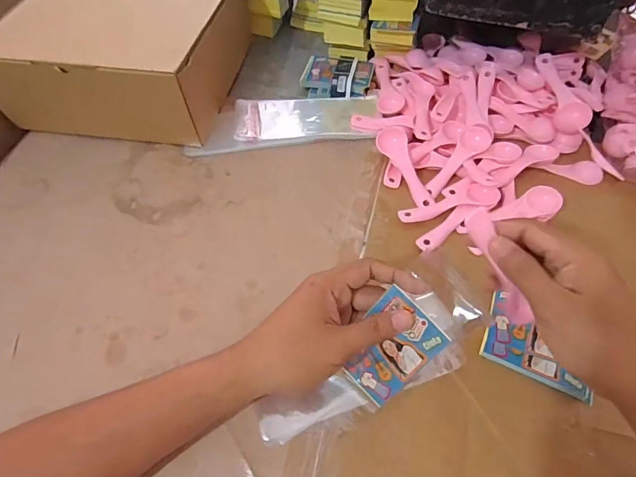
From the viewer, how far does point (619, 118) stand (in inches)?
18.85

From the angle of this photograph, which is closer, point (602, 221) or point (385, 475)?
point (385, 475)

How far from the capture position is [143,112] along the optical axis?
1.605 ft

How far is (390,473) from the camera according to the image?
0.319m

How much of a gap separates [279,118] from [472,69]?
262 mm

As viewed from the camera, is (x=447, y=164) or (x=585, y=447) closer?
(x=585, y=447)

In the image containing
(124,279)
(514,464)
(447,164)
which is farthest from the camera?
(447,164)

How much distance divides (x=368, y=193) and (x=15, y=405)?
1.300 feet

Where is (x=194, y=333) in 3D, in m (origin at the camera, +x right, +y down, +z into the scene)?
(-0.116, 0.090, 0.377)

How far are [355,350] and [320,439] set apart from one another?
0.309ft

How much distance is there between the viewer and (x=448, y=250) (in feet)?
1.331

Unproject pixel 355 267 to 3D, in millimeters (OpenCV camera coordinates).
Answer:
(30, 23, 308)

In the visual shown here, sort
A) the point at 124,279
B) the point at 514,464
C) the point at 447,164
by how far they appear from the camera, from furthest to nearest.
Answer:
the point at 447,164, the point at 124,279, the point at 514,464

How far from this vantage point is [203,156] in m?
0.493

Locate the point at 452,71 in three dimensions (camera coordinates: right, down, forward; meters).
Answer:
(0.181, -0.223, 0.522)

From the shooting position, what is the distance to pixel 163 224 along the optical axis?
44.8cm

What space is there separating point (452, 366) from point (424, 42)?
0.503m

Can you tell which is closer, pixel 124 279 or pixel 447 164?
pixel 124 279

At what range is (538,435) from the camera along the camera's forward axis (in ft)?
1.074

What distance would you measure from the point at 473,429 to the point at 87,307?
1.245ft

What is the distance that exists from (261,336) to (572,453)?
274mm

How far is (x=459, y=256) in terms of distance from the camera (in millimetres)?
400

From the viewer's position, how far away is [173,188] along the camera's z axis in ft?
1.526
